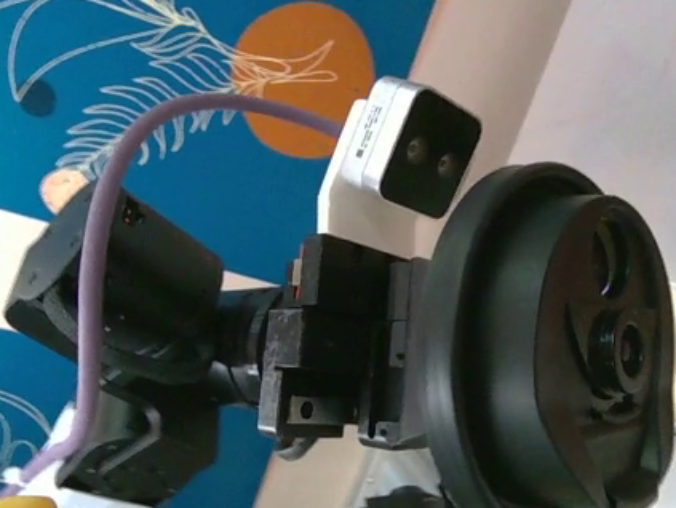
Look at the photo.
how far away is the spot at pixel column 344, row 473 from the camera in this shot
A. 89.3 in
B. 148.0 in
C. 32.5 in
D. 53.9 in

C

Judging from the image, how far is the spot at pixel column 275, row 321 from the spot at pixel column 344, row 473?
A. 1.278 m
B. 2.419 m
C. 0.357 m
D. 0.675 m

D

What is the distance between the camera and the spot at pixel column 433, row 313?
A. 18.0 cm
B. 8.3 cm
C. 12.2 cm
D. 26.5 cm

C

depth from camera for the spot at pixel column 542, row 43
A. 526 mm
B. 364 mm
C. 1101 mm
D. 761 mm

D

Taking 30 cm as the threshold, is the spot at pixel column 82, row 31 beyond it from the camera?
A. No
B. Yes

B

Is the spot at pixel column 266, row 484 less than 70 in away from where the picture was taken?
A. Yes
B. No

A

